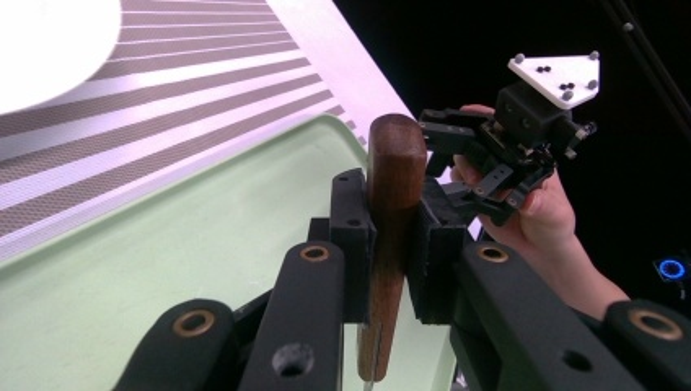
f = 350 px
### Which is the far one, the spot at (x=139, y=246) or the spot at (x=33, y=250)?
The spot at (x=139, y=246)

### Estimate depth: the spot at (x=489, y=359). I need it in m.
0.067 metres

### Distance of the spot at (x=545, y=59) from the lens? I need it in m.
0.238 metres

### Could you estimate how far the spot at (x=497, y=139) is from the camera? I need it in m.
0.262 metres

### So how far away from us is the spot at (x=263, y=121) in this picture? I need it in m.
0.317 metres

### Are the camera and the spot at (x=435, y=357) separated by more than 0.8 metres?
No

